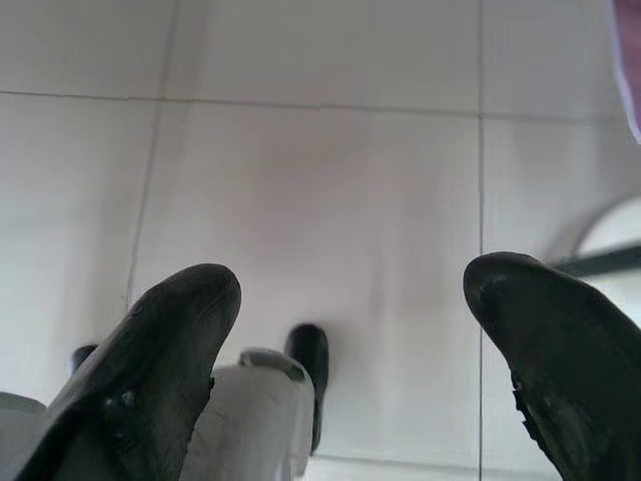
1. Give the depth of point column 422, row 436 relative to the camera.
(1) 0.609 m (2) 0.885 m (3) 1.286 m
1
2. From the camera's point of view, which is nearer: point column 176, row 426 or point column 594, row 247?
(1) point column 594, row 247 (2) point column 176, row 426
2
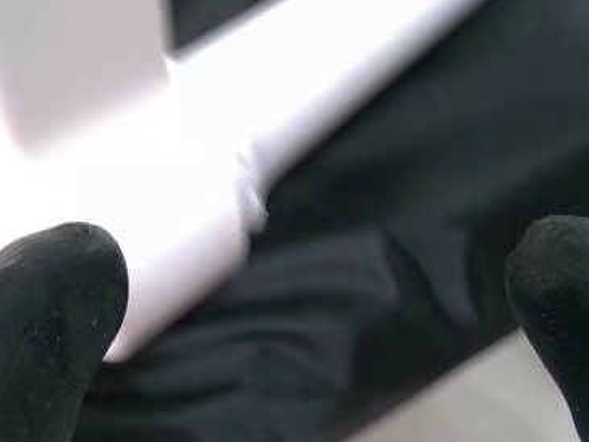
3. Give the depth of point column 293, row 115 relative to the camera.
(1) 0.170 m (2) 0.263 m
1
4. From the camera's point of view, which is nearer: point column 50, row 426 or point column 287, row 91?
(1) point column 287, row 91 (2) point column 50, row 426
2
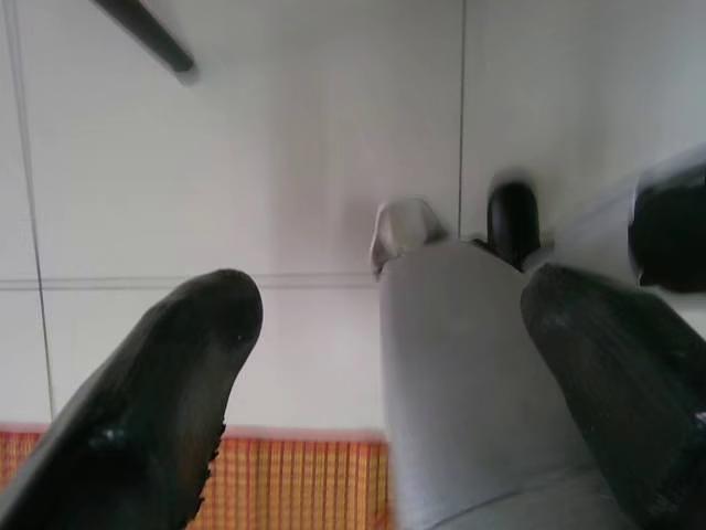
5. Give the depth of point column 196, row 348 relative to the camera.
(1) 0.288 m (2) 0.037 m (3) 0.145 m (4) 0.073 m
4
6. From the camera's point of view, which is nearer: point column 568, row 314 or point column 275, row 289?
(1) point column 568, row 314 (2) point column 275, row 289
1
